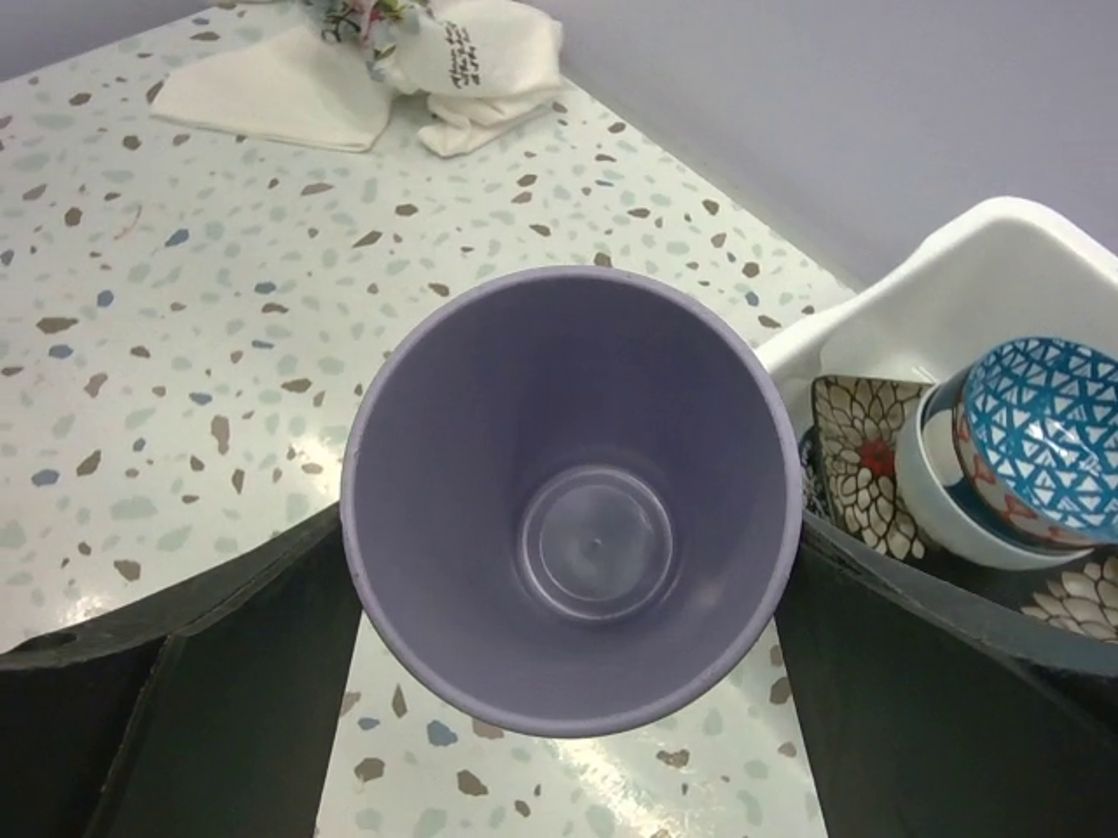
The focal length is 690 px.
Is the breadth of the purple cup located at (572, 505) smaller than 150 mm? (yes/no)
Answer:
yes
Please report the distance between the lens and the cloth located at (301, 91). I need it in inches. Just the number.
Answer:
24.4
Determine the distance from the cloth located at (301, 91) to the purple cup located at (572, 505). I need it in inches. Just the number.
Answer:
23.3
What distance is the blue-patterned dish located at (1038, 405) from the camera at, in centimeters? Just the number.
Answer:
39.3
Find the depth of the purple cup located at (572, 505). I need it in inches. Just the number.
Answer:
7.7
